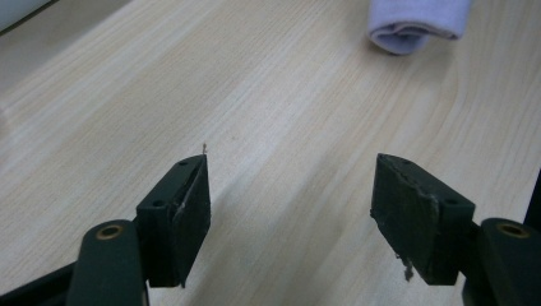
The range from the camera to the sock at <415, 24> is 13 cm.
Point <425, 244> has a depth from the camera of 7 cm.
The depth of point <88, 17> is 15 cm.
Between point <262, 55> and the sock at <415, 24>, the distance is 8 cm.
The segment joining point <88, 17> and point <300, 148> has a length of 14 cm.
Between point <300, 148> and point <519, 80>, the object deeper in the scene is point <519, 80>.
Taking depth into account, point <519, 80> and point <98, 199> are 22 cm apart.
